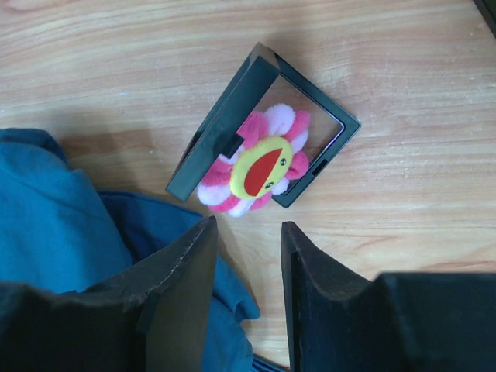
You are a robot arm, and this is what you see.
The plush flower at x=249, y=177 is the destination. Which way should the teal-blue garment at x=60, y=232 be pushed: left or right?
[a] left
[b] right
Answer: b
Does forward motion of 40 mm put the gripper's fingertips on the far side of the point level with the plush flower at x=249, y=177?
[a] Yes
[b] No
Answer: a
